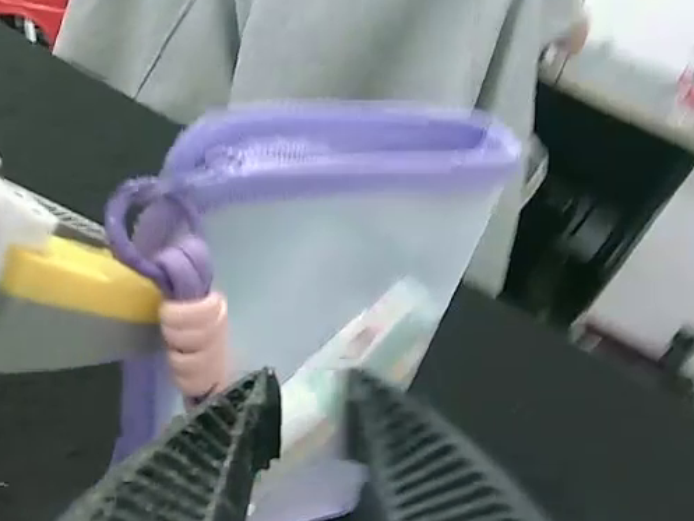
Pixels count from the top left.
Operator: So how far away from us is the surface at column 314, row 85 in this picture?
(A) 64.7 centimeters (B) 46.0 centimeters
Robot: (A)
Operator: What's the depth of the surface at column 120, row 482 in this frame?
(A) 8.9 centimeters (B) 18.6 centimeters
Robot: (A)
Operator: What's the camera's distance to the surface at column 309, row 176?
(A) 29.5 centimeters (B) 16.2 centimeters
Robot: (B)
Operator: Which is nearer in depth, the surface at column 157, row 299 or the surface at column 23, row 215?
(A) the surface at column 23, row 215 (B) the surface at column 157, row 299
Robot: (A)
